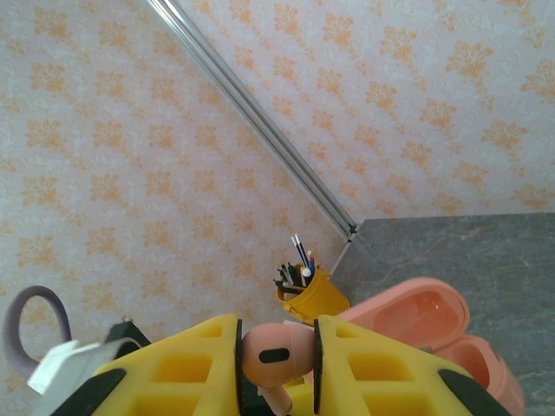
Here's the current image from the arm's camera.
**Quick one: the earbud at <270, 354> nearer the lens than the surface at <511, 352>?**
Yes.

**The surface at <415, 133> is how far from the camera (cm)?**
About 56.8 centimetres.

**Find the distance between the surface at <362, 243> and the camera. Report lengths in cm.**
About 78.3 centimetres.

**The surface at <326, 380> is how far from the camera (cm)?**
About 6.7 centimetres.

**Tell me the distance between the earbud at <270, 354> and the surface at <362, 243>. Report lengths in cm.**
About 72.7 centimetres.

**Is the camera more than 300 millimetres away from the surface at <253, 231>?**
Yes.

